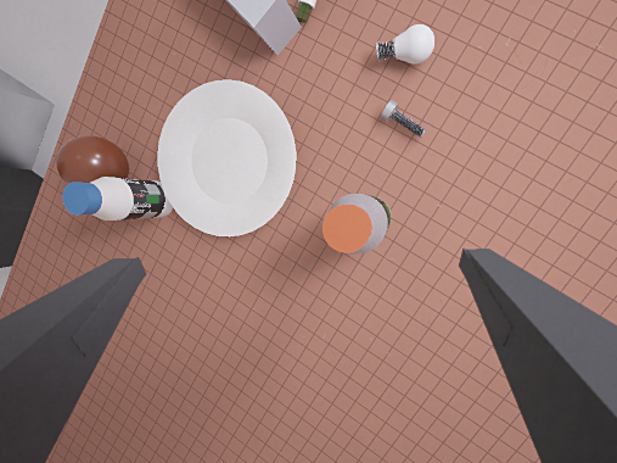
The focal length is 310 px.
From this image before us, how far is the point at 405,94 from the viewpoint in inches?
11.89

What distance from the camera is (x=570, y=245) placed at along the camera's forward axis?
27.2 cm

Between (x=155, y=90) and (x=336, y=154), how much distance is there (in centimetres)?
23.4

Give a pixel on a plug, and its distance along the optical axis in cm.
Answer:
(307, 3), 31.1 cm

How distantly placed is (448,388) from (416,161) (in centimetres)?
23.6

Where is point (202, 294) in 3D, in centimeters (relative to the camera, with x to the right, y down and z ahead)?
(-12.8, 7.6, 39.2)

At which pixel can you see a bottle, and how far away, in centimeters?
[355, 223], 19.0 centimeters

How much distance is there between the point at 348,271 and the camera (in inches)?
13.22

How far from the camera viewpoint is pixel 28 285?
47.5cm

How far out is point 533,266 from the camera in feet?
0.926

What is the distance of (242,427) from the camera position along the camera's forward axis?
1.291 ft

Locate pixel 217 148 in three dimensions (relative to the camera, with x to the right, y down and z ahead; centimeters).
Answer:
(-10.2, -9.5, 36.3)

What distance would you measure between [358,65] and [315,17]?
68 millimetres

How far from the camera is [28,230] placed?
46.5 centimetres

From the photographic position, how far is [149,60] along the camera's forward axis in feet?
1.258

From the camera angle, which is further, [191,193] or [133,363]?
[133,363]

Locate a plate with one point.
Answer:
[226, 157]

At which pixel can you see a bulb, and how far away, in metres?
[409, 45], 0.271 metres

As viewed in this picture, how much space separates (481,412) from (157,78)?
51.4 cm

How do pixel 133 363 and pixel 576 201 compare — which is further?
pixel 133 363

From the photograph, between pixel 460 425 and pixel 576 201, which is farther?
pixel 460 425

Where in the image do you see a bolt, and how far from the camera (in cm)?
(400,118), 29.3 cm
